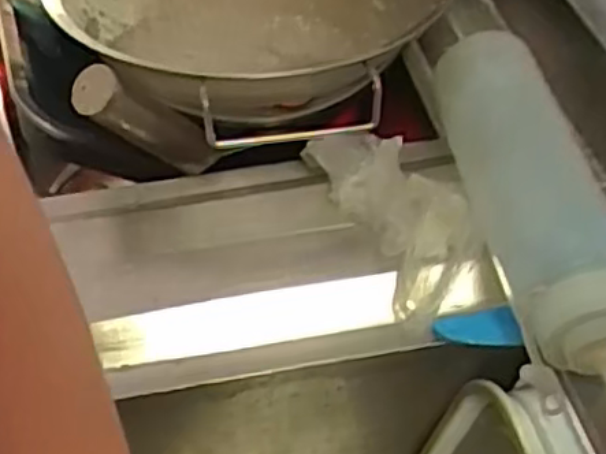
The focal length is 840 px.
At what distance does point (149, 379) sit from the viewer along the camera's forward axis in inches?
18.33

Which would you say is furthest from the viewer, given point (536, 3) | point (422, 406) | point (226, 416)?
point (536, 3)

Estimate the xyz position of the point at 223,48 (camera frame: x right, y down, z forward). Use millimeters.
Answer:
(-61, -136, 647)

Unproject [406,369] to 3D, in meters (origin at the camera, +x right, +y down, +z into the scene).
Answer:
(0.062, 0.085, 0.501)

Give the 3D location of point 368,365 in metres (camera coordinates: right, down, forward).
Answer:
(0.038, 0.080, 0.488)

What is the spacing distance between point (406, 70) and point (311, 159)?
146mm

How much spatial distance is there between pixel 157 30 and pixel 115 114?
0.540ft

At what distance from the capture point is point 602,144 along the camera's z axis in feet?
1.911

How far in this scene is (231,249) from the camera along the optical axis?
50.7cm

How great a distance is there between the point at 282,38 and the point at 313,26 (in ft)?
0.084

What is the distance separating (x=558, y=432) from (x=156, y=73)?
0.991 ft

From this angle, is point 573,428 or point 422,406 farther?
point 422,406

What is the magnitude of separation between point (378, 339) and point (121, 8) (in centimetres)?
31.9

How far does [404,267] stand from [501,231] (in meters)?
0.060

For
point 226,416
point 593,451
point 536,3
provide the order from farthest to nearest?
point 536,3, point 226,416, point 593,451

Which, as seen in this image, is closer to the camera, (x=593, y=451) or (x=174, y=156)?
(x=593, y=451)

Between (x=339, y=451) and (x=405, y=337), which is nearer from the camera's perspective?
(x=405, y=337)

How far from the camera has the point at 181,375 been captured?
1.536 ft

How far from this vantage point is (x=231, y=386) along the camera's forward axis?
474 mm

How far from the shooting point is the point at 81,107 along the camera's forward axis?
49.5 centimetres

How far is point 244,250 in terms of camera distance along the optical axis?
0.507 meters

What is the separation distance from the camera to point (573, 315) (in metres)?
0.418

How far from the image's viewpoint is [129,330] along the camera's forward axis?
0.476 meters
